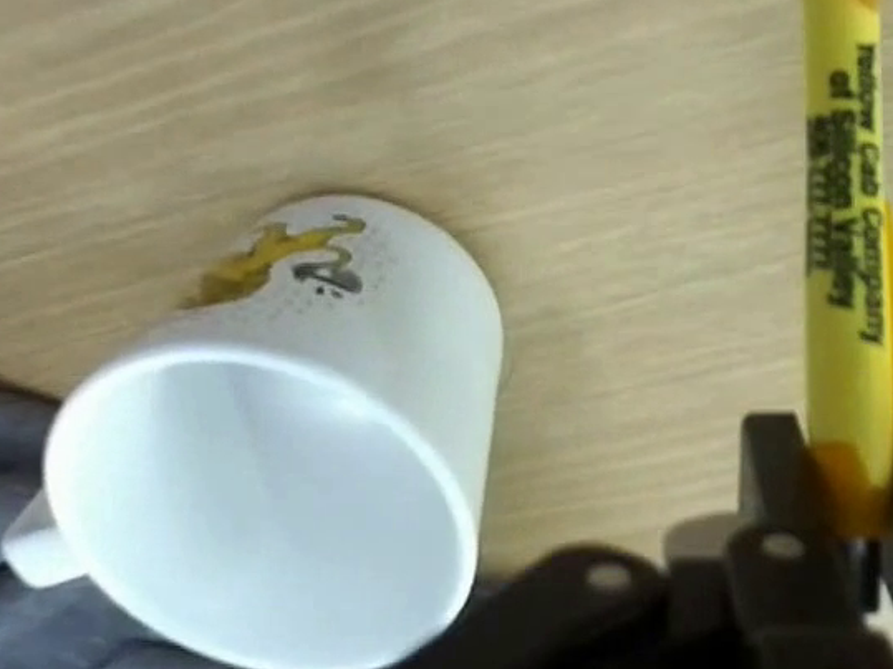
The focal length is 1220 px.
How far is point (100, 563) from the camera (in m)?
0.267
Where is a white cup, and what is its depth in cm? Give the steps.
Position in the image: (262, 495)
Endpoints: (200, 652), (385, 203)
Span in the image = √((385 − 200)² + (652 − 203)²) = 486 px
Real span ≈ 11.4 cm
Distance from the camera = focal length × real span ÷ span in the image = 1220 × 11.4 ÷ 486 = 28.6 cm
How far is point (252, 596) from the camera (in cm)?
29.2
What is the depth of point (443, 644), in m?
0.110
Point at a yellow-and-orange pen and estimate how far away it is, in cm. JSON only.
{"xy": [850, 239], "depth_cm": 15.2}
